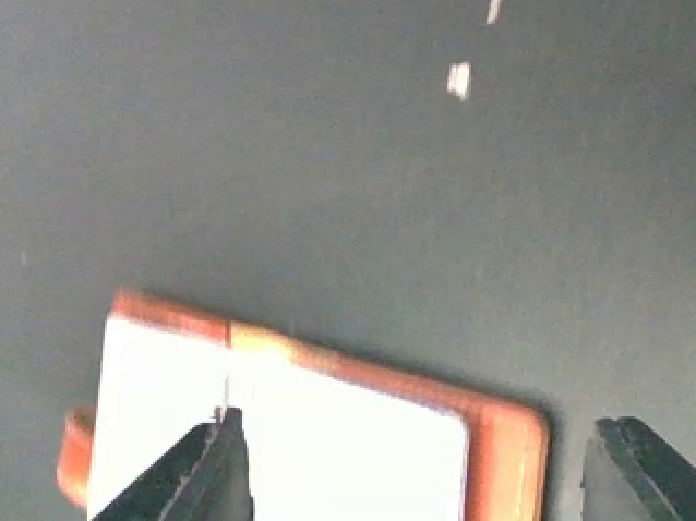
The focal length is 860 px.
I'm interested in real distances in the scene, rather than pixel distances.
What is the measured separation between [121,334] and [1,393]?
0.108 m

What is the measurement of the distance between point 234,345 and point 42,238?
12.2 cm

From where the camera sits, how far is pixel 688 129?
15.3 centimetres

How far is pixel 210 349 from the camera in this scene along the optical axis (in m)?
0.239

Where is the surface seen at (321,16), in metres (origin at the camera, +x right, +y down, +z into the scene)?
(-0.007, -0.064, 0.218)

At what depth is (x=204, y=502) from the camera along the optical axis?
8.1cm

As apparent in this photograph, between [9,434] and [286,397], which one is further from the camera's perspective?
[9,434]

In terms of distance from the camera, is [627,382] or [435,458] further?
[435,458]

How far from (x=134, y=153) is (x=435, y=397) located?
0.139 m

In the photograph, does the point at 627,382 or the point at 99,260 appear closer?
the point at 627,382

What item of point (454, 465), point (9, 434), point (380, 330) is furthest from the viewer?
point (9, 434)

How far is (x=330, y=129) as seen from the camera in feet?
0.711

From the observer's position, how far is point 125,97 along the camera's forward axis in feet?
0.923

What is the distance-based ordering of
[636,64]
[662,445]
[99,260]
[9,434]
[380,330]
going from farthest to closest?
1. [9,434]
2. [99,260]
3. [380,330]
4. [636,64]
5. [662,445]

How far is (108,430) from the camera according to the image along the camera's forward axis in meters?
0.268

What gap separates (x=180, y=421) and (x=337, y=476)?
0.062m

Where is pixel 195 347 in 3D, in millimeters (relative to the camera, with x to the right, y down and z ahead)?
(-42, 24, 243)

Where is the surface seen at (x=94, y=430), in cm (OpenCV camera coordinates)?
(-8.3, 5.5, 29.3)

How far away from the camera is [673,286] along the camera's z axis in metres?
0.156

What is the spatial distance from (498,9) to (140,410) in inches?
6.15

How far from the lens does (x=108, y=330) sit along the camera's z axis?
267 millimetres

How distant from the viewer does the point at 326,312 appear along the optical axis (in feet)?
0.717

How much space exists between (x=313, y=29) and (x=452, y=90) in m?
0.050
